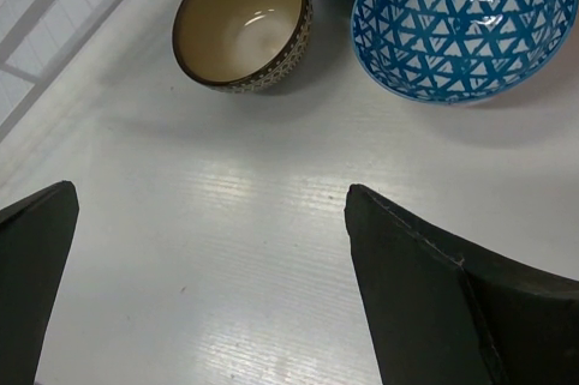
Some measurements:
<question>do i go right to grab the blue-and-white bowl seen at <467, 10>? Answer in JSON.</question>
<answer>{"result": true}</answer>
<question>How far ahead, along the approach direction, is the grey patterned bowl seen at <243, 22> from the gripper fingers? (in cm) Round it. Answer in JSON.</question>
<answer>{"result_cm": 25}</answer>
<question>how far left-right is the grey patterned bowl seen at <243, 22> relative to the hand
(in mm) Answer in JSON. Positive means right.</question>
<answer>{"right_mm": 19}</answer>
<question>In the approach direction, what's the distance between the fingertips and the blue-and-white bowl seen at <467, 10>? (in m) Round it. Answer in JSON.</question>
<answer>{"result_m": 0.18}</answer>
